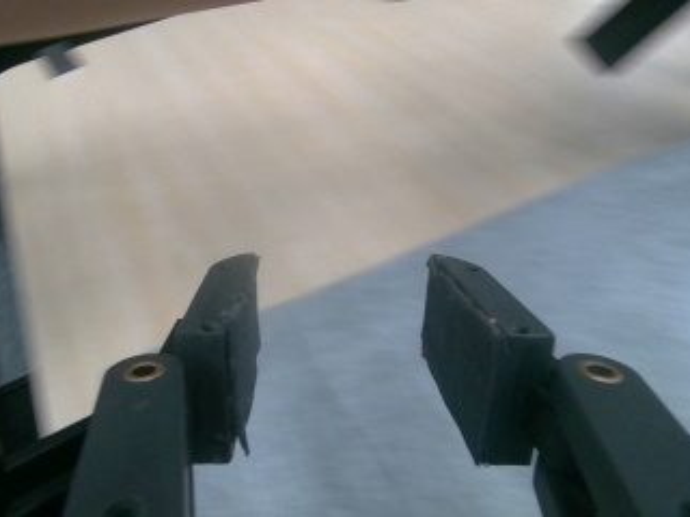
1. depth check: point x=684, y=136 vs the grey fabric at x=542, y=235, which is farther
point x=684, y=136
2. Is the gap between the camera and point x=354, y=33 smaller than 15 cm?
No
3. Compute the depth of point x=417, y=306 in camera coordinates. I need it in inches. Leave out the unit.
7.4
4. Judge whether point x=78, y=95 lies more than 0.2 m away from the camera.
Yes
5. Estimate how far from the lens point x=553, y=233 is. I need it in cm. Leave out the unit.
20.6
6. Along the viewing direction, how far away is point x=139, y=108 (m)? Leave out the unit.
0.279
